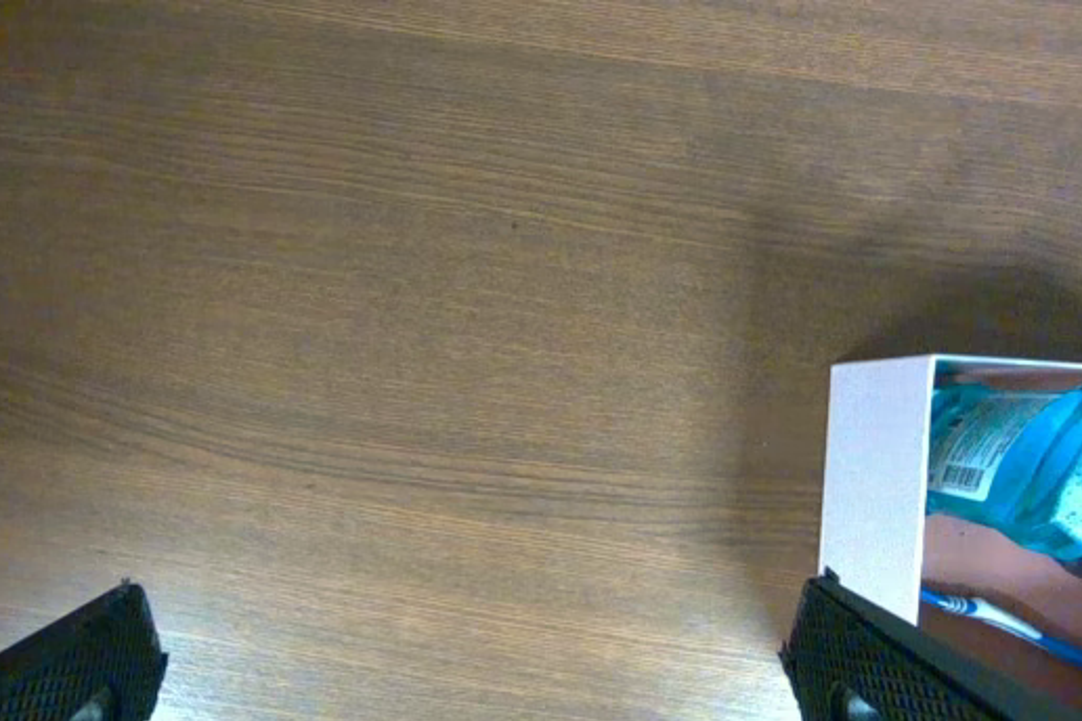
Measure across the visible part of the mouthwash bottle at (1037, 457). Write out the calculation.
Actual size ≈ 6.7 cm
Edges: (1037, 392), (1037, 550)
Size in pixels = 550 - 392 = 158 px
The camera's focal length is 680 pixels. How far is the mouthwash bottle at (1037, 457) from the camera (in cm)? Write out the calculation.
Depth = focal length × actual size / size in pixels = 680 × 6.7 / 158 = 28.8 cm
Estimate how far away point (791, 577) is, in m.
0.385
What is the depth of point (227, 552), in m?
0.401
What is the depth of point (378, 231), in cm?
40.3
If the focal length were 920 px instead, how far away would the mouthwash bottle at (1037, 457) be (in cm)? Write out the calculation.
Depth = focal length × actual size / size in pixels = 920 × 6.7 / 158 = 39.0 cm
